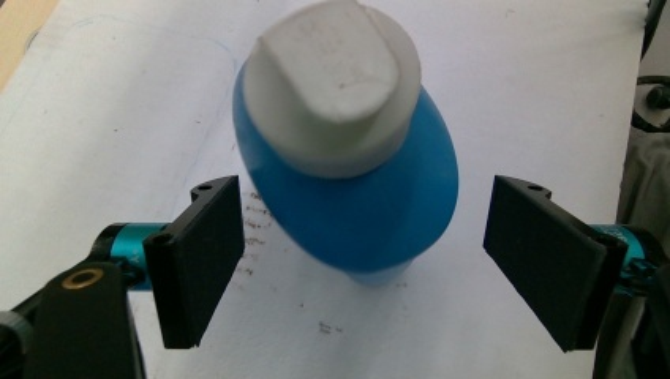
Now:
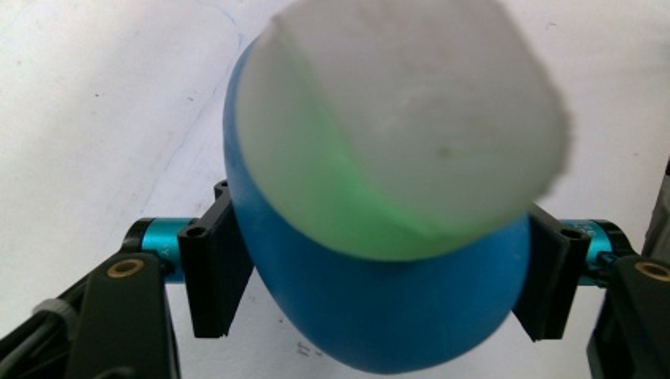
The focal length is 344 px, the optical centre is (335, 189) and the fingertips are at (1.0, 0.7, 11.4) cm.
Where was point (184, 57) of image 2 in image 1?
[187, 86]
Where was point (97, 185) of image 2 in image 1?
[125, 208]
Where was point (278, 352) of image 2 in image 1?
[302, 334]
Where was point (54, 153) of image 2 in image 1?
[85, 186]
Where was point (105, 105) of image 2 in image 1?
[124, 137]
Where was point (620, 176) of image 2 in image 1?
[589, 136]
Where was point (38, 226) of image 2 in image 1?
[79, 251]
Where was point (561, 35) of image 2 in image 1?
[520, 19]
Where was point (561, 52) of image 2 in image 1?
[521, 35]
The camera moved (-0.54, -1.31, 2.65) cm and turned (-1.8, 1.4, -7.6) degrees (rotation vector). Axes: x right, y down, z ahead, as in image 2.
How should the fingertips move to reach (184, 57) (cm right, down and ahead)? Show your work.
Same point in image 1: (187, 86)
Lens distortion: small
Corrected for the turn = (187, 86) rotated by (1.8, -1.4, 7.6) degrees = (191, 53)
Parallax in x = 191 − 184 = 7 px, too small to triangulate
Depth by eye ≈ 25.6 cm
Right of the camera = (x − centre x) × depth ÷ focal length = (184 − 335) × 25.6 ÷ 344 = -11.2 cm
Down from the camera = (y − centre y) × depth ÷ focal length = (57 − 189) × 25.6 ÷ 344 = -9.8 cm
From the fingertips = (right, down, depth) − fingertips = (-11.2, -9.8, 25.6) − (1.0, 0.7, 11.4) = (-12.2, -10.5, 14.2) cm
If I closed now, would that point be between the fingertips? no
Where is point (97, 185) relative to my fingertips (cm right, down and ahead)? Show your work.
Same point in image 1: (125, 208)
Lens distortion: small
Corrected for the turn = (125, 208) rotated by (1.8, -1.4, 7.6) degrees = (113, 168)
Parallax in y = 168 − 185 = -17 px
Pixels from centre = 168 − 189 = -21 px
Depth = (focal length × move down − pixels from centre × move ahead) ÷ parallax = (344 × (-1.31) − (-21) × 2.65) ÷ (-17) = (-450.64 − (-55.65)) ÷ (-17) = -394.99 ÷ (-17) = 23.2 cm
Right of the camera ≈ -16.2 cm
Down from the camera ≈ -0.3 cm
From the fingertips = (right, down, depth) − fingertips = (-16.2, -0.3, 23.2) − (1.0, 0.7, 11.4) = (-17.2, -1.0, 11.8) cm
If I closed now, would that point be between the fingertips? no
